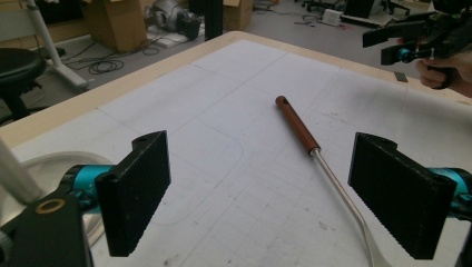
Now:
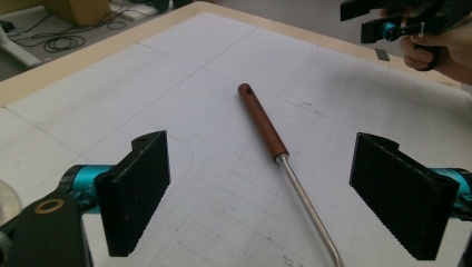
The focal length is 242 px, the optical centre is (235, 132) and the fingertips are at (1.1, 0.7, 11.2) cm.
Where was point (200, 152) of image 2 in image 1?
[248, 146]
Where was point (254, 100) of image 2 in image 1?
[290, 108]
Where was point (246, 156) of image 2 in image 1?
[285, 150]
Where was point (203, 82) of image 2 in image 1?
[245, 95]
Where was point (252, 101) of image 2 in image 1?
[288, 109]
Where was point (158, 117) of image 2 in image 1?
[212, 119]
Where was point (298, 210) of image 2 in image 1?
[329, 191]
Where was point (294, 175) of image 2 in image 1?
[326, 163]
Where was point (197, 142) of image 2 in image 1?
[245, 139]
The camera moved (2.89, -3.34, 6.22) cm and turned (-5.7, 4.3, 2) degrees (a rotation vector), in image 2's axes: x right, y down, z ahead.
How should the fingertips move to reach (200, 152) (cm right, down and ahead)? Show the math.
Match in image 1: (248, 146)
Lens distortion: small
Corrected for the turn = (248, 146) rotated by (5.7, -4.3, -2) degrees = (230, 122)
Disparity in x = 230 − 200 = 30 px
Pixels from centre = 230 − 235 = -5 px
Depth = (focal length × move right − pixels from centre × move ahead) ÷ disparity = (242 × 2.89 − (-5) × 6.22) ÷ 30 = (699.38 − (-31.1)) ÷ 30 = 730.48 ÷ 30 = 24.3 cm
Right of the camera = (x − centre x) × depth ÷ focal length = (200 − 235) × 24.3 ÷ 242 = -3.5 cm
Down from the camera = (y − centre y) × depth ÷ focal length = (152 − 132) × 24.3 ÷ 242 = 2.0 cm
From the fingertips = (right, down, depth) − fingertips = (-3.5, 2.0, 24.3) − (1.1, 0.7, 11.2) = (-4.6, 1.3, 13.1) cm
Between the fingers? no
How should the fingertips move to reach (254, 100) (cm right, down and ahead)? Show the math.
Match in image 1: (290, 108)
Lens distortion: small
Corrected for the turn = (290, 108) rotated by (5.7, -4.3, -2) degrees = (271, 82)
Disparity in y = 82 − 100 = -18 px
Pixels from centre = 82 − 132 = -50 px
Depth = (focal length × move down − pixels from centre × move ahead) ÷ disparity = (242 × (-3.34) − (-50) × 6.22) ÷ (-18) = (-808.28 − (-311)) ÷ (-18) = -497.28 ÷ (-18) = 27.6 cm
Right of the camera = (x − centre x) × depth ÷ focal length = (254 − 235) × 27.6 ÷ 242 = 2.2 cm
Down from the camera = (y − centre y) × depth ÷ focal length = (100 − 132) × 27.6 ÷ 242 = -3.6 cm
From the fingertips = (right, down, depth) − fingertips = (2.2, -3.6, 27.6) − (1.1, 0.7, 11.2) = (1.1, -4.3, 16.4) cm
Between the fingers? no
